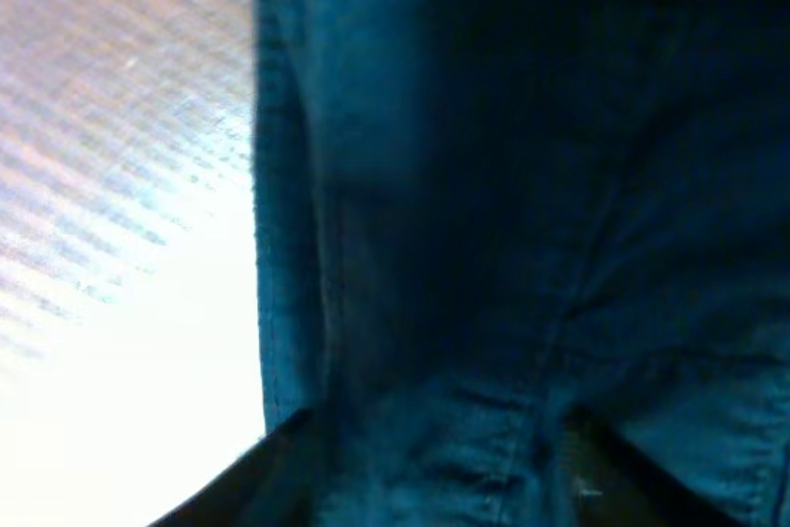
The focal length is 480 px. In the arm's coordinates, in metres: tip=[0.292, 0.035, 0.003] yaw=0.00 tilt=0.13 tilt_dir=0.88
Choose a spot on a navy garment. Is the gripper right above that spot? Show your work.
Navy garment: pixel (580, 183)
Spot straight below the gripper: (434, 401)
Offset right in the picture ≈ 0.027 m
Offset up in the picture ≈ 0.049 m
Picture right, in the arm's axes = (cos(yaw), sin(yaw)) = (cos(0.00), sin(0.00)) = (1.000, 0.000)
Picture up, in the arm's axes = (-sin(yaw), cos(yaw)) = (0.000, 1.000)
Move = offset right × picture right + offset up × picture up = 0.027 × (1.000, 0.000) + 0.049 × (0.000, 1.000) = (0.027, 0.049) m
Goal = tip + move = (0.292, 0.035) + (0.027, 0.049) = (0.319, 0.084) m
Length of the move = √(0.027² + 0.049²) = 0.056 m
Lined up (within 0.02 m)? 0.056 ≥ 0.02, so no
